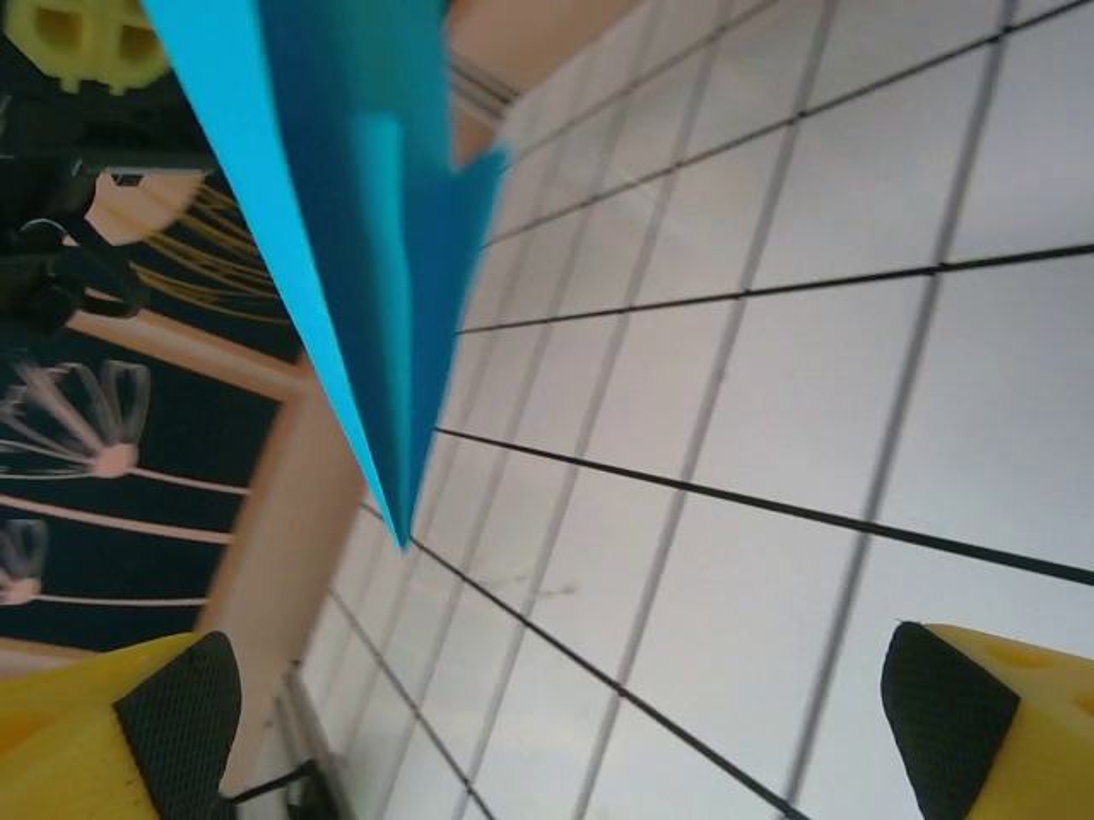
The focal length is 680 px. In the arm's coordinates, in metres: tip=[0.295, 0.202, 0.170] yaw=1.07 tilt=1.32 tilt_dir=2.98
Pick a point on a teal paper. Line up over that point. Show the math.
Teal paper: pixel (317, 98)
Where the gripper would land: (1086, 795)
Error right in the image ≈ 0.000 m
Error up in the image ≈ 0.098 m
Image right, in the arm's axes = (cos(yaw), sin(yaw)) = (cos(1.07), sin(1.07)) = (0.480, 0.877)
Image up, in the arm's axes = (-sin(yaw), cos(yaw)) = (-0.877, 0.480)
Move = error right × image right + error up × image up = 0.000 × (0.480, 0.877) + 0.098 × (-0.877, 0.480) = (-0.086, 0.047) m
Target = tip + move = (0.295, 0.202) + (-0.086, 0.047) = (0.209, 0.249) m
Distance to move = √((-0.086)² + 0.047²) = 0.098 m
Lined up to begin with (within 0.02 m)? 0.098 ≥ 0.02, so no
